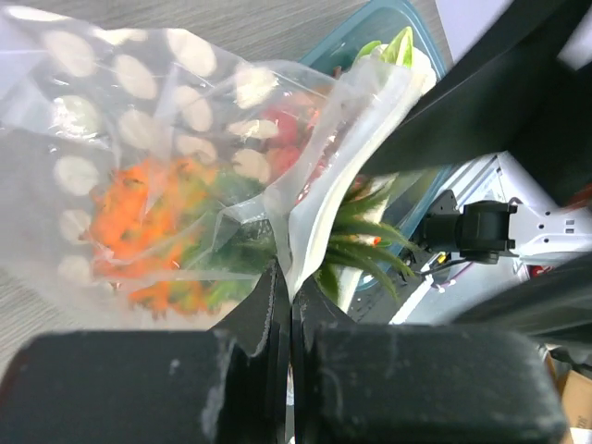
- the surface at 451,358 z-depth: 0.03 meters
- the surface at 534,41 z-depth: 0.12 meters
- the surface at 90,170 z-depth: 0.31 meters
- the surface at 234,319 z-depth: 0.09 meters
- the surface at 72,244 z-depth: 0.30 meters
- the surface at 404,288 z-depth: 0.58 meters
